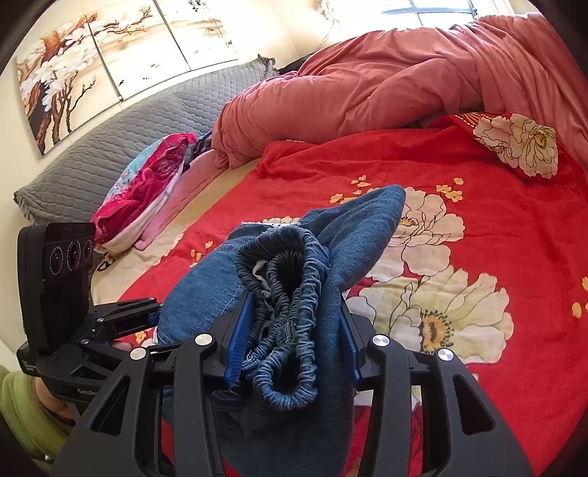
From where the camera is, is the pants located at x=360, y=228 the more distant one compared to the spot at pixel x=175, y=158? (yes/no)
no
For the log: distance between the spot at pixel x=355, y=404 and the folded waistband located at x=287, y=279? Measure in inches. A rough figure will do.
5 inches
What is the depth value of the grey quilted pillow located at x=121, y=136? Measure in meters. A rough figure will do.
0.83 meters
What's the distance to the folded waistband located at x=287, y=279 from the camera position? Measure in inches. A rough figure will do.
5 inches
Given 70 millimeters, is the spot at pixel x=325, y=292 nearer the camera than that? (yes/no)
no
